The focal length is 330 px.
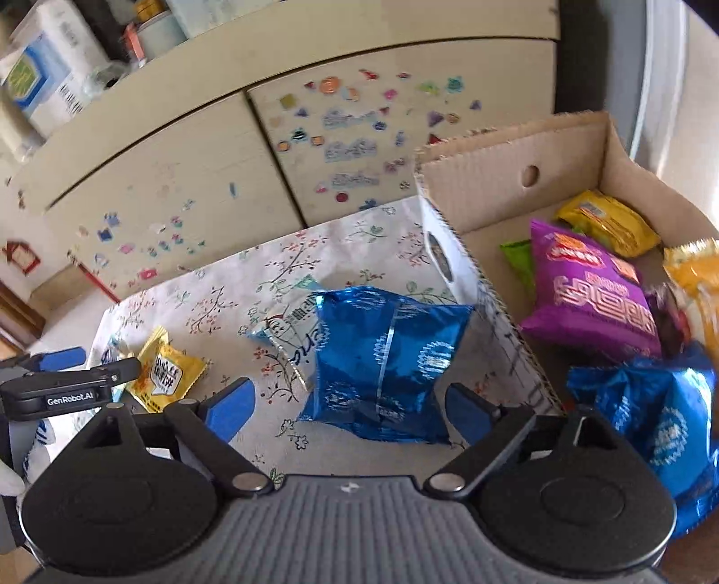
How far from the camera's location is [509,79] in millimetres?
212

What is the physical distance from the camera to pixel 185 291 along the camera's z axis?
31.2 centimetres

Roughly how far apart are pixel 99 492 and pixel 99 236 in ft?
1.103

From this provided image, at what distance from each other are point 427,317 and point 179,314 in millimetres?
242

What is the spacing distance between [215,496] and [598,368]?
0.427 ft

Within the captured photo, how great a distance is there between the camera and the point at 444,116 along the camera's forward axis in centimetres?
24.2

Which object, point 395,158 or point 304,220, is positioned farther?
point 304,220

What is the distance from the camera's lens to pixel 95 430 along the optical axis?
0.212 ft

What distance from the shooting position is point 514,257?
0.204 meters

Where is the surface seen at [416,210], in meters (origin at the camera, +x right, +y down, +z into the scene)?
(0.061, -0.090, 0.295)

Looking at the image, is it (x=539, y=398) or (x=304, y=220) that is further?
(x=304, y=220)

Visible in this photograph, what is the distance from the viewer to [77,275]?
2.787 ft

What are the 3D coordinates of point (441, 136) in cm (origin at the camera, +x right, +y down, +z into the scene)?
(7.9, -15.0, 25.7)

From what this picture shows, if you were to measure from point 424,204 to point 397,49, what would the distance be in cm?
12.7

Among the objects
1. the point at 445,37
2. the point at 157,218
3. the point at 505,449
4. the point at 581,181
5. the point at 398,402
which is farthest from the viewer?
the point at 157,218

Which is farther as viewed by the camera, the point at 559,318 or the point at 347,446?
the point at 347,446

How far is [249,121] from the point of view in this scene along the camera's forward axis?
22.4 centimetres

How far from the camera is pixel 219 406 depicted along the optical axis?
97mm

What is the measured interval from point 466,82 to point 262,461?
320 mm

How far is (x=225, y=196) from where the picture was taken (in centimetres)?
27.5

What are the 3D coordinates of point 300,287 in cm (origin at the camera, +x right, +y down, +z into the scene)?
(-3.7, -1.5, 24.7)

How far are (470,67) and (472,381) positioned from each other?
0.240m

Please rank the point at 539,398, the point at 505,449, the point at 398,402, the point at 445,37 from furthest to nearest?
the point at 445,37 > the point at 398,402 > the point at 539,398 > the point at 505,449
